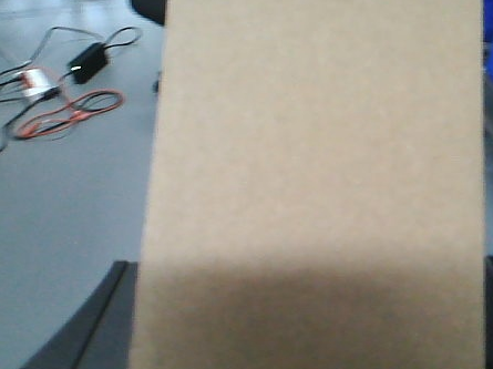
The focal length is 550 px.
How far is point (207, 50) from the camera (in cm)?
8.4
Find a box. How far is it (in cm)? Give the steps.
Location: (322, 119)
Endpoints: (153, 164), (482, 164)
Span in pixels = 482 - 153 = 329 px
Real span ~ 4.9 cm
Depth = focal length * real span / span in pixels = 550 * 4.9 / 329 = 8.2 cm
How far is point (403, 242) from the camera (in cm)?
7.8
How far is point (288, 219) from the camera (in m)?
0.08
